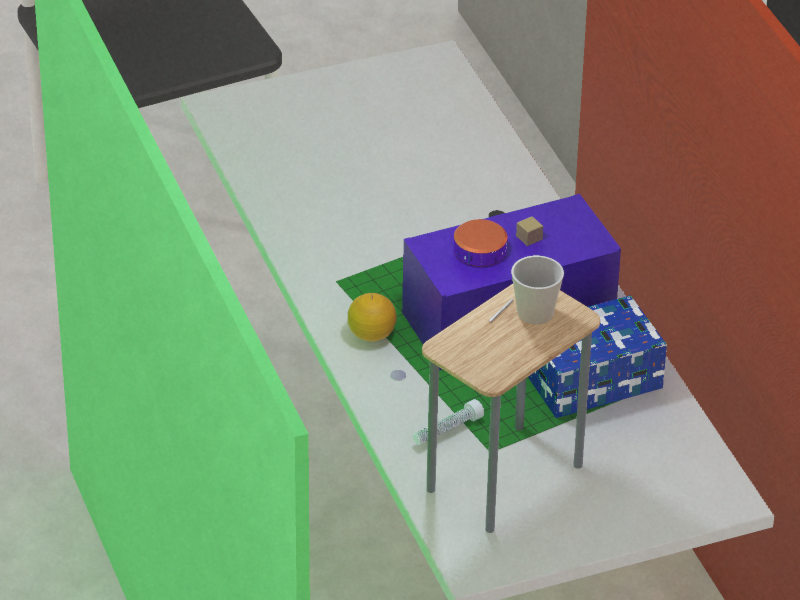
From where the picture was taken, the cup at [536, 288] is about 452 cm away.
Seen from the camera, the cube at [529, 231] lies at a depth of 492 cm.
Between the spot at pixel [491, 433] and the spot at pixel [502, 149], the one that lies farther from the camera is the spot at pixel [502, 149].
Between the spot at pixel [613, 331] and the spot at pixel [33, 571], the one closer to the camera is the spot at pixel [613, 331].
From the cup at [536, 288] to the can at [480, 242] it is 38 cm.
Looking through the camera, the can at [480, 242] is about 489 cm away.
